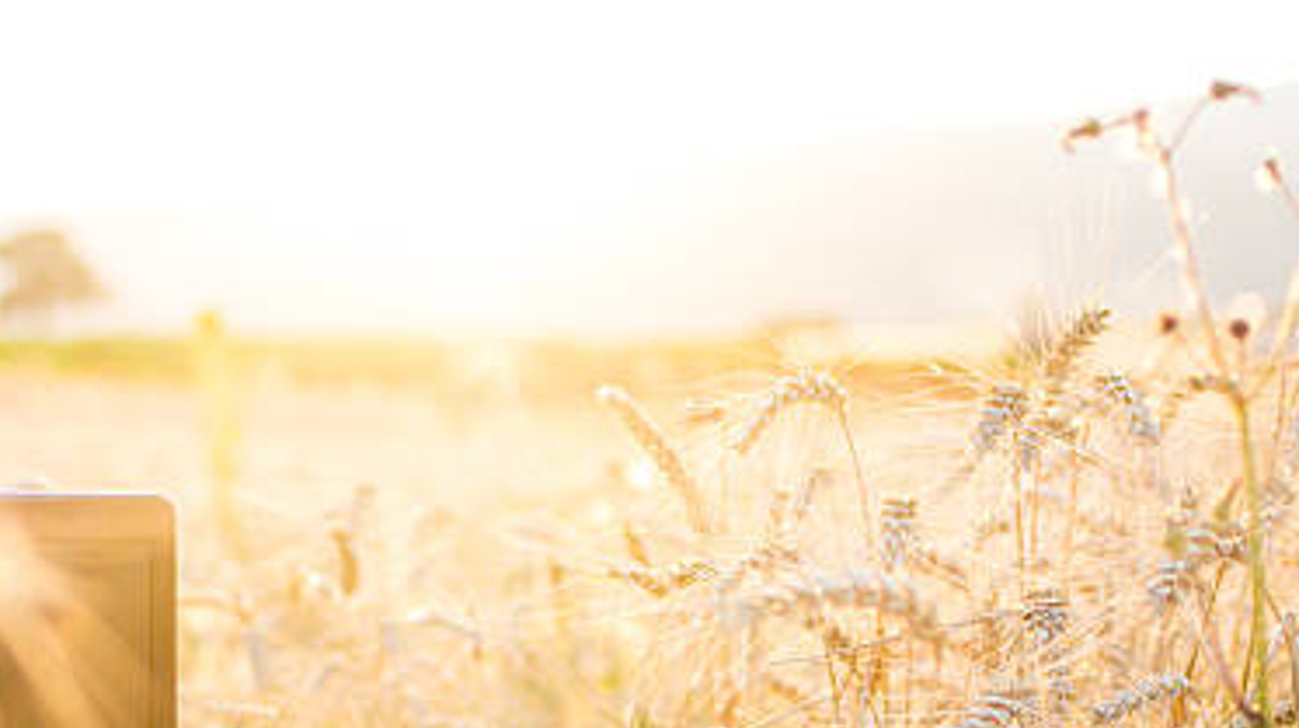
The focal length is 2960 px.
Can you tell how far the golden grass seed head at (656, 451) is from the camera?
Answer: 134.8 cm or so.
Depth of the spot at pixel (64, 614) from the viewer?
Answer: Looks like 115.7 cm.
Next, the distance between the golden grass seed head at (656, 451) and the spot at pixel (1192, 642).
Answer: 25.4 cm
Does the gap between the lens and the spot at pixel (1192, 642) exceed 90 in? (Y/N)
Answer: N
